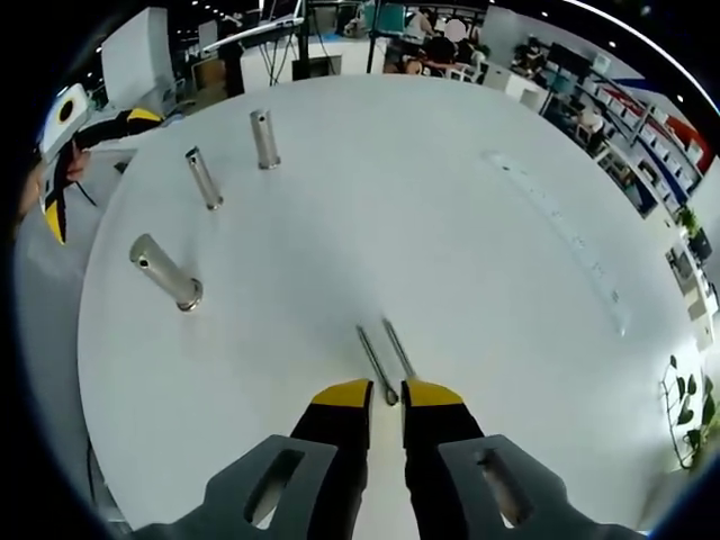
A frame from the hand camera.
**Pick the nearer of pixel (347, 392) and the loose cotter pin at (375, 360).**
pixel (347, 392)

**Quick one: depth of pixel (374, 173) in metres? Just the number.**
0.221

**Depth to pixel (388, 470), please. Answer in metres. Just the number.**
0.102

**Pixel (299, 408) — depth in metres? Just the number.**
0.116

